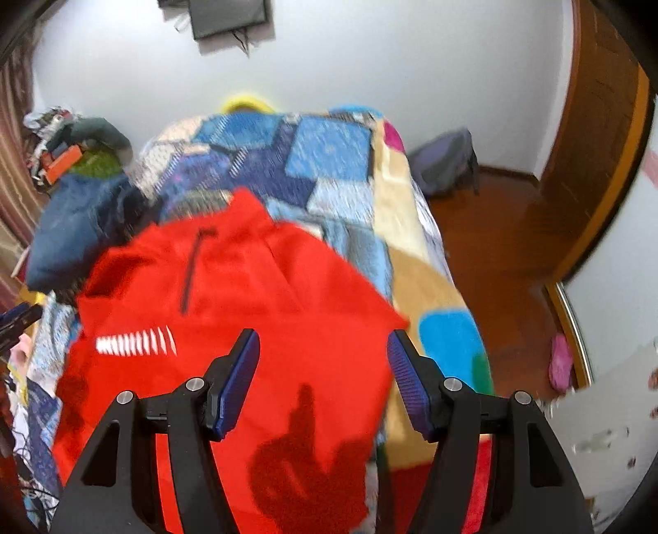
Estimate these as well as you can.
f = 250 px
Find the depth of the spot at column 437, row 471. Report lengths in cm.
Approximately 4.0 cm.

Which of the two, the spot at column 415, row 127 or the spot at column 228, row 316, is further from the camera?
The spot at column 415, row 127.

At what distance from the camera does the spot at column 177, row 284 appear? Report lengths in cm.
Approximately 28.1 cm.

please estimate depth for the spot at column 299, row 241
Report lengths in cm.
Approximately 27.2 cm.

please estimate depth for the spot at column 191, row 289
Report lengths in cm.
Approximately 27.3 cm.

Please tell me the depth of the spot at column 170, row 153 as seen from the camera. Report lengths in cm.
Approximately 54.4 cm.

